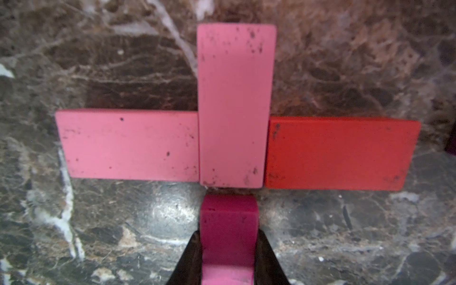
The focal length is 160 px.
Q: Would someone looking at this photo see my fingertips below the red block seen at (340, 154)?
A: yes
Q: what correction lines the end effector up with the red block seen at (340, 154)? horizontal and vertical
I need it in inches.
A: right: 1.9, up: 2.1
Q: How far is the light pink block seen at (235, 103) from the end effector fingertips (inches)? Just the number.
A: 2.9
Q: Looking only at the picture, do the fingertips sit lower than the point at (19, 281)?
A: no
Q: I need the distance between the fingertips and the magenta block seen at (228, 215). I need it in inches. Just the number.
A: 1.0
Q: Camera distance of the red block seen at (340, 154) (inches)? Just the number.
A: 2.7
